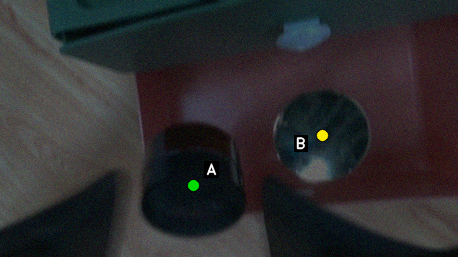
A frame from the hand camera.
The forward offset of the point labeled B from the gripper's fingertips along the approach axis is 0.05 m.
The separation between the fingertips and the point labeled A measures 0.03 m.
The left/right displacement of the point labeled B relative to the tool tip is 0.08 m right.
